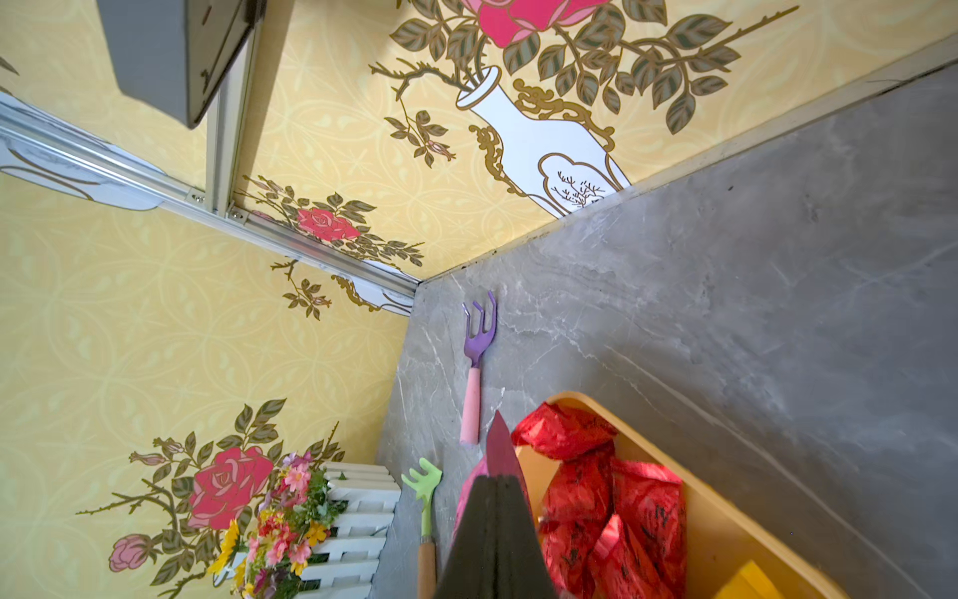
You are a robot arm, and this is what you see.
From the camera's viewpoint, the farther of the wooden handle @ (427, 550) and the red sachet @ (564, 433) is the red sachet.
